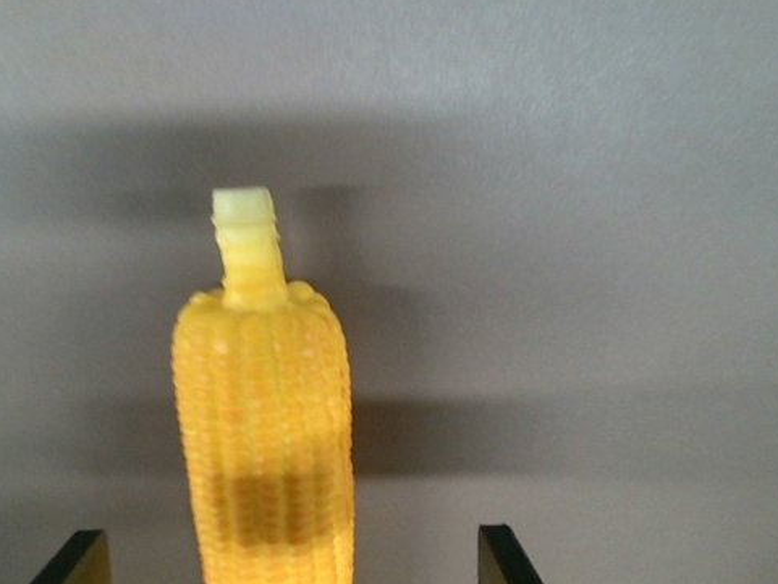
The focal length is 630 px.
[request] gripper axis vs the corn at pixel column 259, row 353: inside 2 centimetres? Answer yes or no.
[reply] No
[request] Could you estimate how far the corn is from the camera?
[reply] 16.9 centimetres
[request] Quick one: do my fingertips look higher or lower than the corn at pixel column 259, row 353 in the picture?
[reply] Lower
